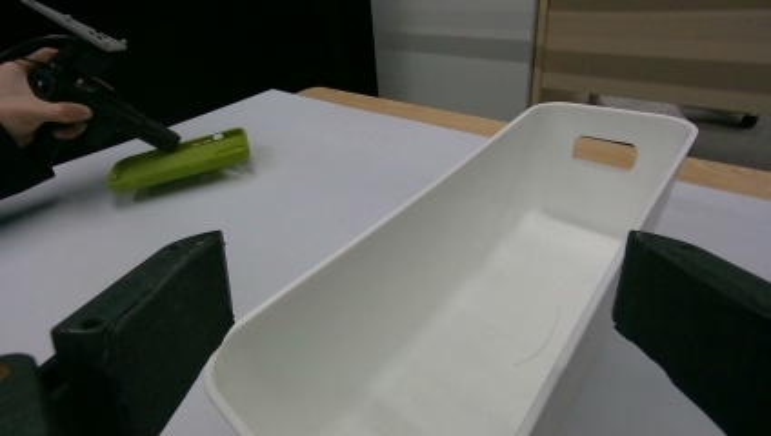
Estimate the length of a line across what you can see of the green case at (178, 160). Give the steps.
Actual size ≈ 14.9 cm
Edges: (108, 178), (245, 143)
Size in the image = √((245 − 108)² + (178 − 143)²) = 141 px
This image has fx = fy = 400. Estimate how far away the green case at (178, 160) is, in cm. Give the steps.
Depth = focal length × actual size / size in the image = 400 × 14.9 / 141 = 42.3 cm
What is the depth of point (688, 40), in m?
1.124
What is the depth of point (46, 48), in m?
0.399
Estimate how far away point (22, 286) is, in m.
0.327
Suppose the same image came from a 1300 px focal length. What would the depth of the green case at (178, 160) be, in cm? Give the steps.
Depth = focal length × actual size / size in the image = 1300 × 14.9 / 141 = 137.4 cm
